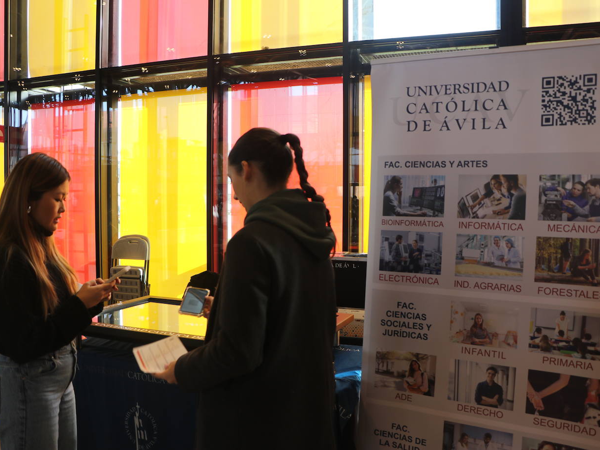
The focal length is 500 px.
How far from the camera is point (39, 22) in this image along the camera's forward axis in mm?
5845

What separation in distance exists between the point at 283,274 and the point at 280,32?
3970mm

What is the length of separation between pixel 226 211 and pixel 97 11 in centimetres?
261

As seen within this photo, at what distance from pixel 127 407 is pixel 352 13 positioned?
11.9ft

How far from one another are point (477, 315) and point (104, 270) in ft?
15.0

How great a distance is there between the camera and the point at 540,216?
1.83 metres

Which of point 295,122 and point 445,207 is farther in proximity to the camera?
point 295,122

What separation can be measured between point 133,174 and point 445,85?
425cm

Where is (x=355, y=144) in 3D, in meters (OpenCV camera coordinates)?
(0.49, -0.72, 4.47)

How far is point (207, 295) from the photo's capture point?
6.04 ft

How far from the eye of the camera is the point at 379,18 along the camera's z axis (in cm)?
439

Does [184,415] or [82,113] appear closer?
[184,415]

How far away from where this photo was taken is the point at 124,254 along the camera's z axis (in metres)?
4.22

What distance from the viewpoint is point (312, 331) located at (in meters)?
1.39

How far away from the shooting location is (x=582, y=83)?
179 cm

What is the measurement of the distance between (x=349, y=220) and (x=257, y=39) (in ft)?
6.45

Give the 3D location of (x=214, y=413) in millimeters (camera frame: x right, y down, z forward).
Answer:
(-236, 521, 1389)

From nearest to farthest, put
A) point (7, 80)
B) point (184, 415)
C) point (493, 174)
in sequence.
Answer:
point (493, 174) < point (184, 415) < point (7, 80)

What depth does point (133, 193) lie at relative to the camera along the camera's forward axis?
548 cm

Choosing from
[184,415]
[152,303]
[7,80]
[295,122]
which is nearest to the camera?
[184,415]

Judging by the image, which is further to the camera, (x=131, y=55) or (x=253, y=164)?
(x=131, y=55)

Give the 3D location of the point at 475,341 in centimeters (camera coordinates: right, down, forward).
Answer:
(66, 43, 189)

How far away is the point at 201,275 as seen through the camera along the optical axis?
7.11ft
